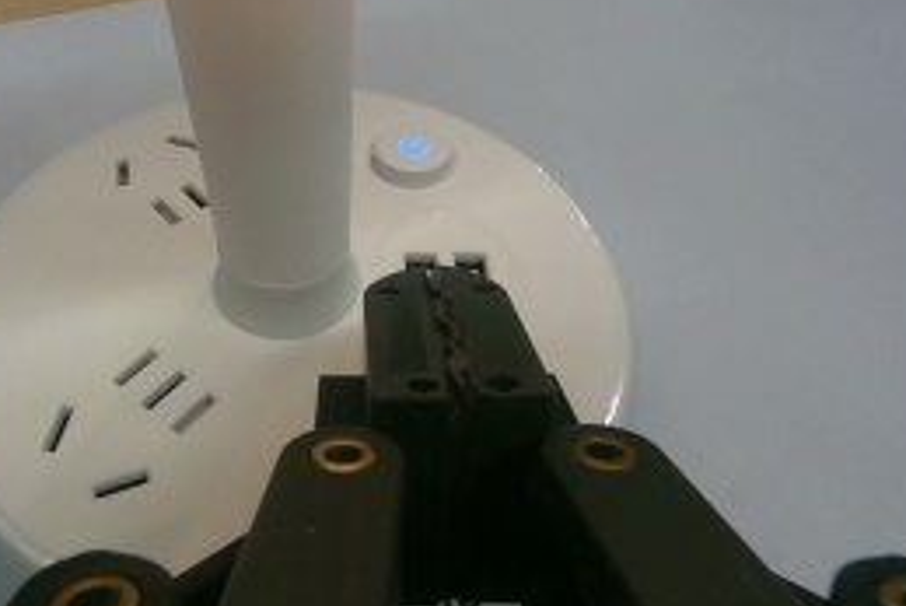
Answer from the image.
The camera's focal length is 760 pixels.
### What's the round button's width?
1.6 cm, roughly.

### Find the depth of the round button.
The camera is 14.8 cm from the round button.

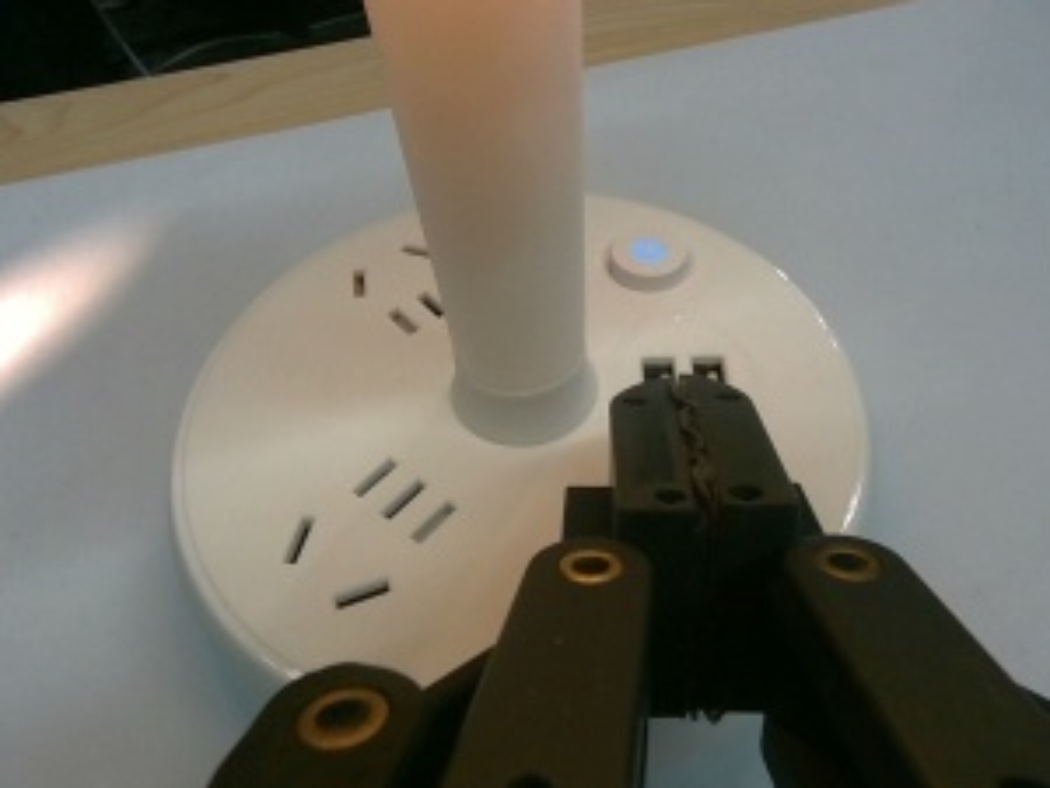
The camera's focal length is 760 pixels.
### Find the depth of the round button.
The camera is 14.6 cm from the round button.

